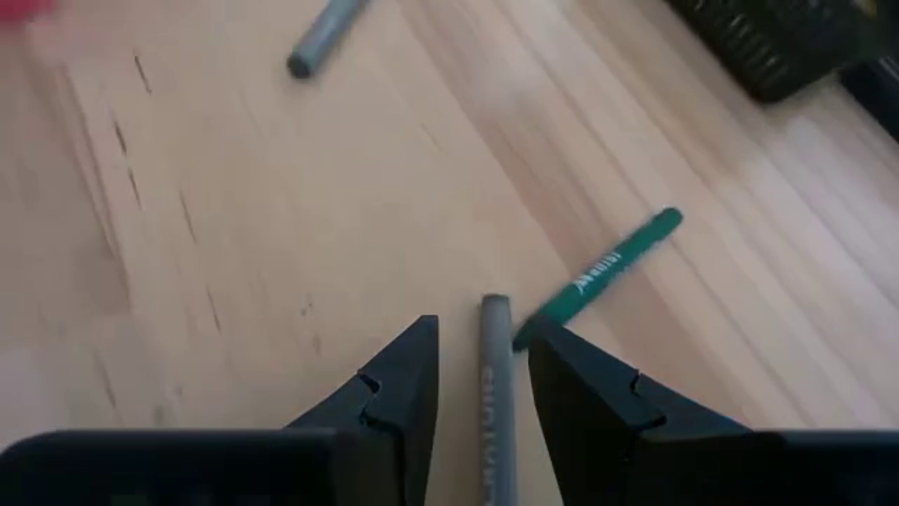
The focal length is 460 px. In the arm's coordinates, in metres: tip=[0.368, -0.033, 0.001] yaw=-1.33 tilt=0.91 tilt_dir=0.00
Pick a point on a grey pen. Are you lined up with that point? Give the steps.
Grey pen: at (495, 368)
Going straight down, the gripper lands at: (473, 350)
Offset right in the image ≈ 0.005 m
Offset up in the image ≈ -0.005 m
Image right, in the arm's axes = (cos(yaw), sin(yaw)) = (cos(-1.33), sin(-1.33)) = (0.238, -0.971)
Image up, in the arm's axes = (-sin(yaw), cos(yaw)) = (0.971, 0.238)
Move = offset right * image right + offset up * image up = 0.005 * (0.238, -0.971) + (-0.005) * (0.971, 0.238) = (-0.004, -0.006) m
New position = tip + move = (0.368, -0.033) + (-0.004, -0.006) = (0.364, -0.039) m
Length of the move = sqrt((-0.004)^2 + (-0.006)^2) = 0.007 m
Lined up (within 0.02 m)? 0.007 < 0.02, so yes
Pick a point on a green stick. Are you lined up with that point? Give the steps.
Green stick: at (597, 274)
Going straight down, the gripper lands at: (473, 350)
Offset right in the image ≈ 0.040 m
Offset up in the image ≈ 0.026 m
Image right, in the arm's axes = (cos(yaw), sin(yaw)) = (cos(-1.33), sin(-1.33)) = (0.238, -0.971)
Image up, in the arm's axes = (-sin(yaw), cos(yaw)) = (0.971, 0.238)
Move = offset right * image right + offset up * image up = 0.040 * (0.238, -0.971) + 0.026 * (0.971, 0.238) = (0.035, -0.033) m
New position = tip + move = (0.368, -0.033) + (0.035, -0.033) = (0.403, -0.066) m
Length of the move = sqrt(0.035^2 + (-0.033)^2) = 0.048 m
Lined up (within 0.02 m)? 0.048 >= 0.02, so no
